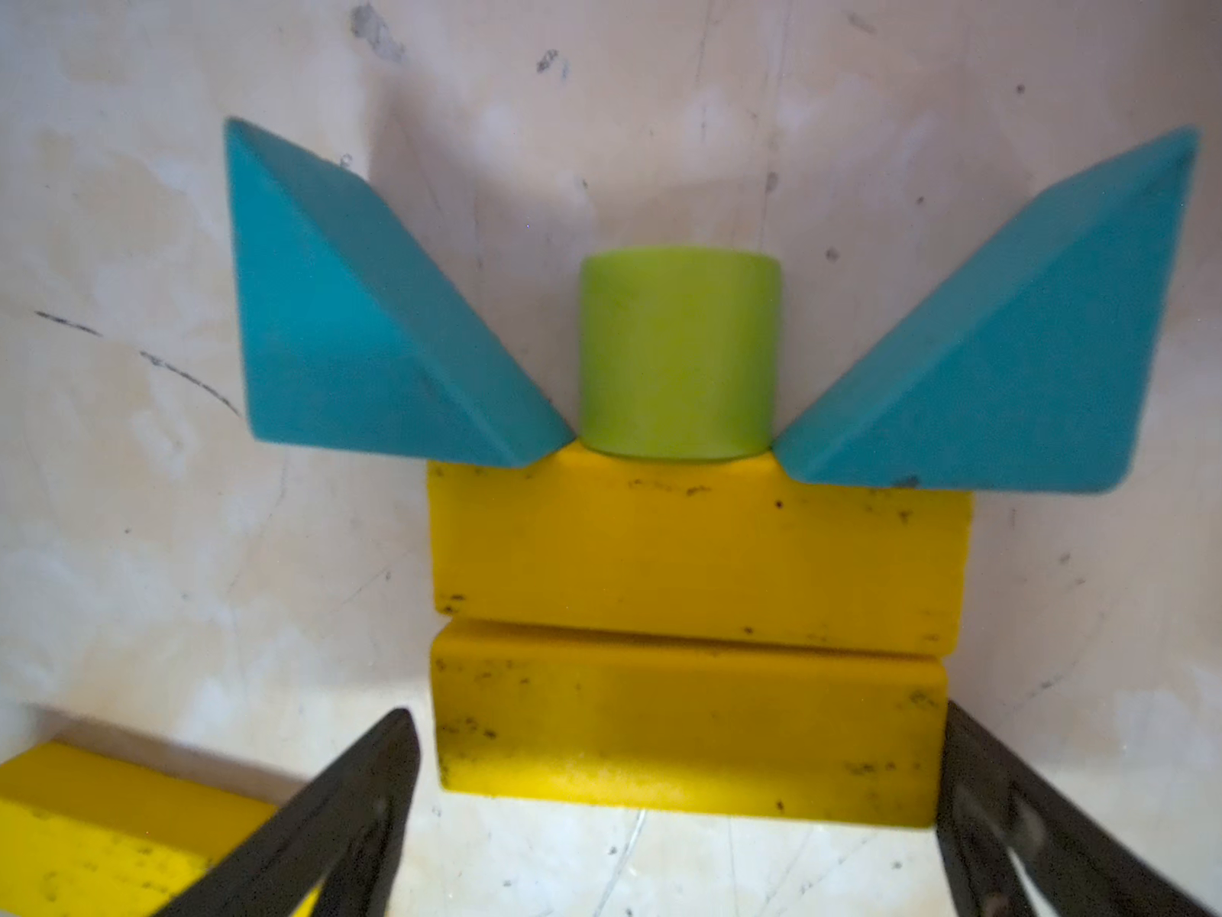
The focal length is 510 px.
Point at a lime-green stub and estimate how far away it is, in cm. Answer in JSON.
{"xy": [679, 353], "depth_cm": 8.1}
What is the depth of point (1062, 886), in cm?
6.6
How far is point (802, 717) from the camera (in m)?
0.088
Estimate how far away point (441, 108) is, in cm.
9.3
